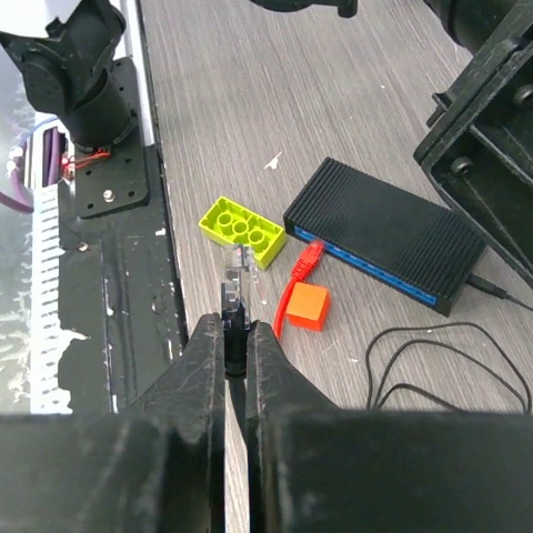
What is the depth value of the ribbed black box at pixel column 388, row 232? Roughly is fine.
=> About 35 centimetres.
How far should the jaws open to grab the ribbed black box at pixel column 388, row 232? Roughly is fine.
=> About 7 centimetres.
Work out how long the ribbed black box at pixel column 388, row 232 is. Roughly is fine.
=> About 14 centimetres.
